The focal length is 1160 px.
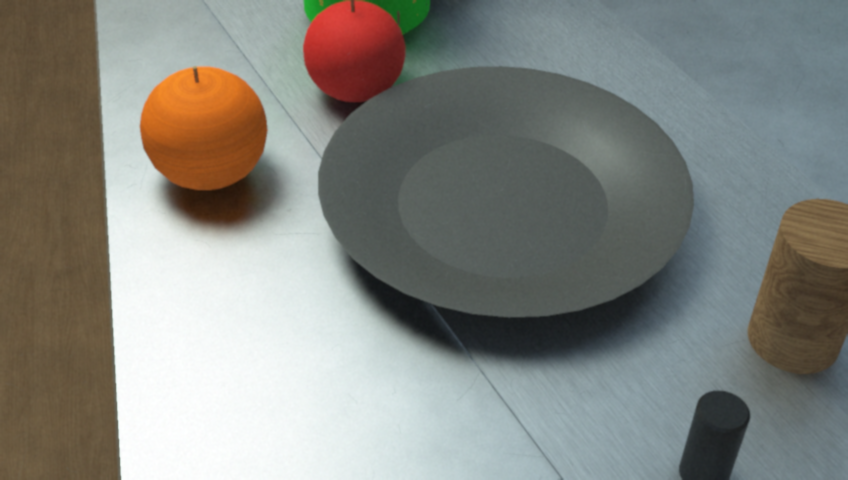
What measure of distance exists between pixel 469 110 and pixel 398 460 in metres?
0.260

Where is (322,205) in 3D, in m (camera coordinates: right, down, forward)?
(-0.057, -0.019, 0.653)

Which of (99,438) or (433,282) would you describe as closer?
(433,282)

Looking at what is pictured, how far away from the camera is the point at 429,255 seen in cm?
65.2

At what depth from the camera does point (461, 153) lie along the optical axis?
0.716 m

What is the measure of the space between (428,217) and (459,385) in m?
0.119

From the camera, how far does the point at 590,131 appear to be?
72.1 cm

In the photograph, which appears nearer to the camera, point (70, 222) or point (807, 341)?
point (807, 341)

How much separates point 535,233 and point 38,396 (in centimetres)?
117.8

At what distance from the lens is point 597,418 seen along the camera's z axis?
0.578 metres

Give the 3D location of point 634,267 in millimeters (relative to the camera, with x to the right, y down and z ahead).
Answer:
(114, 15, 628)

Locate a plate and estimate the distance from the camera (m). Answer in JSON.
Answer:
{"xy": [505, 191], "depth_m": 0.691}

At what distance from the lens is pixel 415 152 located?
28.07 inches

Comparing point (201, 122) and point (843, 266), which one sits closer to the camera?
point (843, 266)

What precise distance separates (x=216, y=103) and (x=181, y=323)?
0.126 metres

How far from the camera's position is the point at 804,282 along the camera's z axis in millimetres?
558

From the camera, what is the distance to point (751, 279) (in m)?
0.648

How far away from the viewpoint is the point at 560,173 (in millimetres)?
704
